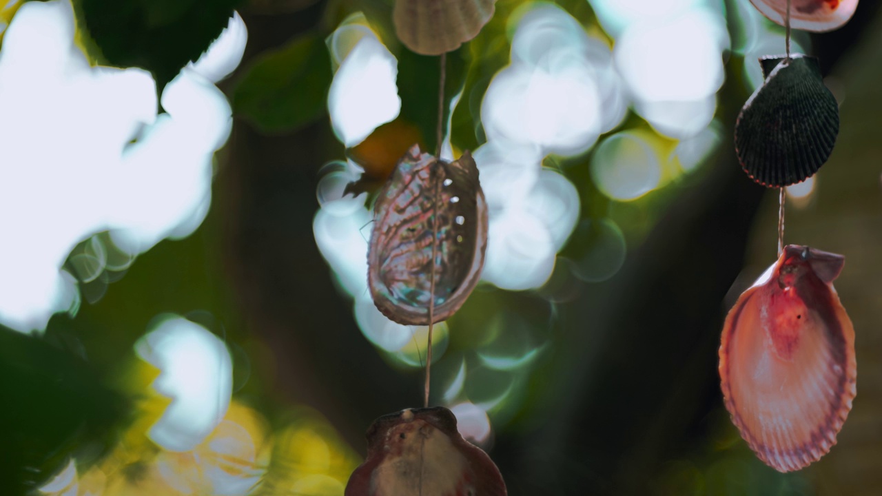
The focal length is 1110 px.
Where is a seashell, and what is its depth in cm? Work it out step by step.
Pixel: (790, 359)
Opposite edges: (781, 470), (797, 246)
Size in pixels = √((797 − 781)² + (470 − 246)²) = 225 px
True size ≈ 7.2 cm
Depth = focal length × true size ÷ size in pixels = 1110 × 7.2 ÷ 225 = 35.5 cm
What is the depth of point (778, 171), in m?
0.359
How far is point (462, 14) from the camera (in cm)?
34.9
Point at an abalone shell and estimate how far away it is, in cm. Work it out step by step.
Pixel: (417, 235)
Opposite edges: (408, 323), (444, 160)
Size in pixels = √((444 − 408)² + (323 − 160)²) = 167 px
True size ≈ 5.2 cm
Depth = focal length × true size ÷ size in pixels = 1110 × 5.2 ÷ 167 = 34.6 cm
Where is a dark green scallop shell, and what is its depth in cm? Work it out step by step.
Pixel: (787, 122)
Opposite edges: (770, 186), (803, 56)
Size in pixels = √((803 − 770)² + (186 − 56)²) = 134 px
True size ≈ 4.3 cm
Depth = focal length × true size ÷ size in pixels = 1110 × 4.3 ÷ 134 = 35.6 cm
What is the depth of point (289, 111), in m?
0.447
